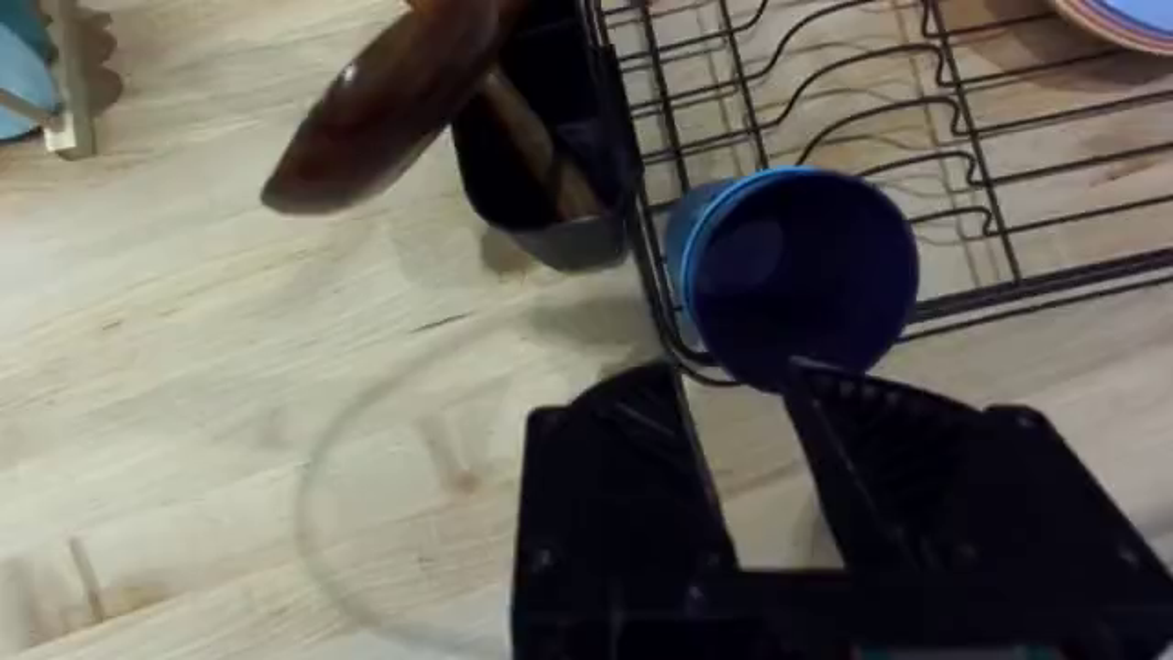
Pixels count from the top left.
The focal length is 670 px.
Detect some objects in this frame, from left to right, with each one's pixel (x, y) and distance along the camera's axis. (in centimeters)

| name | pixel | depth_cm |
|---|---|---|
| wooden rack | [68, 131] | 35.0 |
| brown wooden spoon | [394, 98] | 12.9 |
| black utensil holder | [572, 85] | 30.1 |
| blue cup | [768, 268] | 32.7 |
| black wire dish rack | [1023, 153] | 36.1 |

